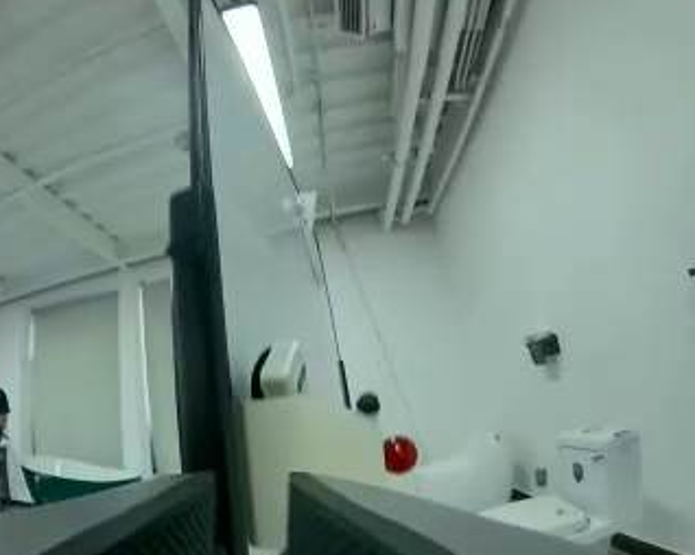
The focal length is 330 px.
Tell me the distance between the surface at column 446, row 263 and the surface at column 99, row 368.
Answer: 3.61 meters
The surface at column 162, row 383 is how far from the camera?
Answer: 2.70 meters
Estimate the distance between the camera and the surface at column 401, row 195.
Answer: 3.03 meters
